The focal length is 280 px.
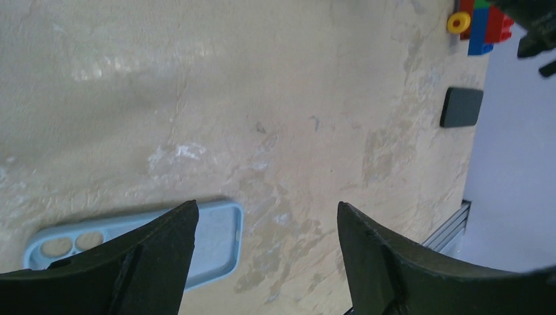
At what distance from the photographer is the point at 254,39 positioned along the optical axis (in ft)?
0.760

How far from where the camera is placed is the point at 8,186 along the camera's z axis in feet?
0.528

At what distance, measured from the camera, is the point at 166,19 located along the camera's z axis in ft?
0.617

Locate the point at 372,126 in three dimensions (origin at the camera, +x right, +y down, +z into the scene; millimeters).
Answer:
(117, -44, 366)

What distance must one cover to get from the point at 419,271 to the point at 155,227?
87 mm

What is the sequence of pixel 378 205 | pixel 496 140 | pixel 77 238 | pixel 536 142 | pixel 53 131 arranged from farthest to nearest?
pixel 496 140 → pixel 536 142 → pixel 378 205 → pixel 77 238 → pixel 53 131

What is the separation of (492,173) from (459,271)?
0.720 m

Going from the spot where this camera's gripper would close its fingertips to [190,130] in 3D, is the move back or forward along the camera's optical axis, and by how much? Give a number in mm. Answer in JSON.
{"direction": "forward", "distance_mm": 70}

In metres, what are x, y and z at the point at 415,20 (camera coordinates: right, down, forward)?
(0.173, -0.182, 0.364)

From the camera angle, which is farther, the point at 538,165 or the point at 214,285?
the point at 538,165

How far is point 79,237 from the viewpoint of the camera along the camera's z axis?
0.189m

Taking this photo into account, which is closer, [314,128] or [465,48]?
[314,128]

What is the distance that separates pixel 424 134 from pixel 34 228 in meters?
0.494

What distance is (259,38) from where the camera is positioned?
9.22 inches

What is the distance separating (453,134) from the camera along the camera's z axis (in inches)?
21.25

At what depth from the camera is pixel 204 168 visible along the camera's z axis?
0.769 ft

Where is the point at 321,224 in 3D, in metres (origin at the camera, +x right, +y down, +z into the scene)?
(0.049, 0.081, 0.354)

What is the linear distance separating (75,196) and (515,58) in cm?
71.5

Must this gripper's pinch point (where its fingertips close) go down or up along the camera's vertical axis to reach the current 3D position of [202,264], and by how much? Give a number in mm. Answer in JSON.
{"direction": "down", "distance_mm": 71}

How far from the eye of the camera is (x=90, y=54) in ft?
0.552

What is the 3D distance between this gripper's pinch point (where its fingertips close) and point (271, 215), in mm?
151

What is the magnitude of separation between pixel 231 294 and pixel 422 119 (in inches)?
14.86

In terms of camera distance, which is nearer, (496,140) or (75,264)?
(75,264)

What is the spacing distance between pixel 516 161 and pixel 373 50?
483mm

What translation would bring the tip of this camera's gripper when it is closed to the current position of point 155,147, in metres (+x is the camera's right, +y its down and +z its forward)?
(-0.085, -0.033, 0.058)

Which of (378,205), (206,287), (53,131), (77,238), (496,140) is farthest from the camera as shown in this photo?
(496,140)

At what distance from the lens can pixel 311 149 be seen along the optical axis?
307mm
